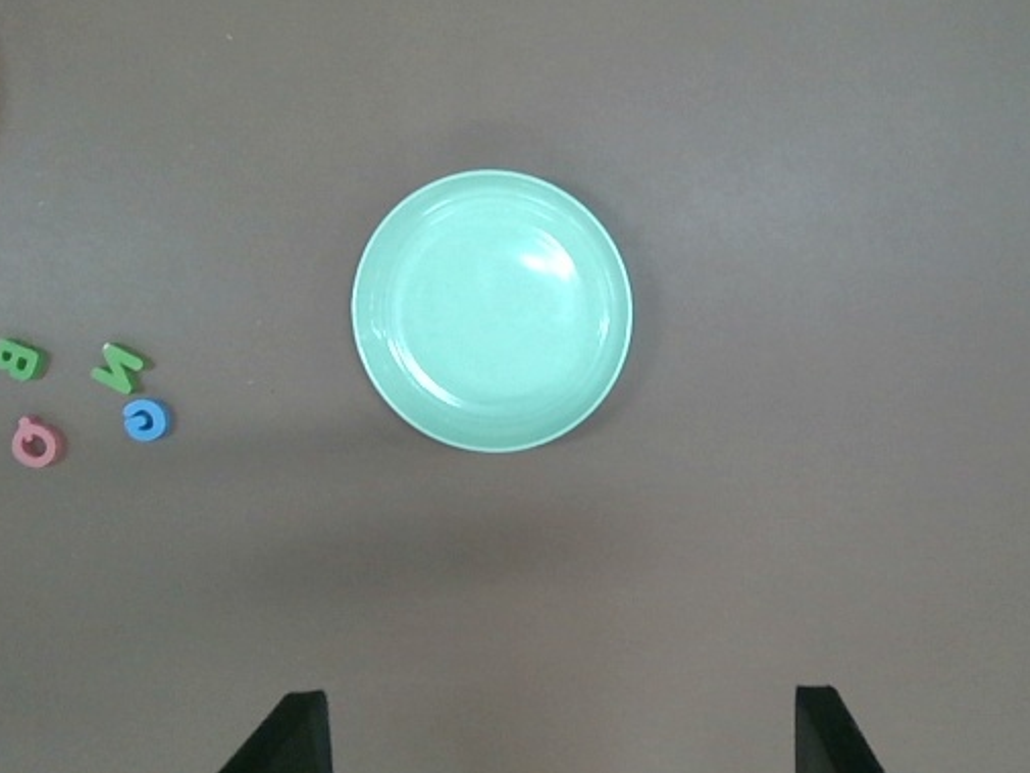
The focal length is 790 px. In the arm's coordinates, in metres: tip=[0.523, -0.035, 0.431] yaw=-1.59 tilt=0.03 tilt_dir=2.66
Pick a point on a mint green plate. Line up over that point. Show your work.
Mint green plate: pixel (490, 294)
Where the gripper would land: (600, 414)
Offset right in the image ≈ -0.079 m
Offset up in the image ≈ 0.091 m
Image right, in the arm's axes = (cos(yaw), sin(yaw)) = (cos(-1.59), sin(-1.59)) = (-0.019, -1.000)
Image up, in the arm's axes = (-sin(yaw), cos(yaw)) = (1.000, -0.019)
Move = offset right × image right + offset up × image up = -0.079 × (-0.019, -1.000) + 0.091 × (1.000, -0.019) = (0.093, 0.077) m
New position = tip + move = (0.523, -0.035) + (0.093, 0.077) = (0.616, 0.042) m
Distance to move = √(0.093² + 0.077²) = 0.121 m
Lined up before moving (within 0.02 m)? 0.121 ≥ 0.02, so no
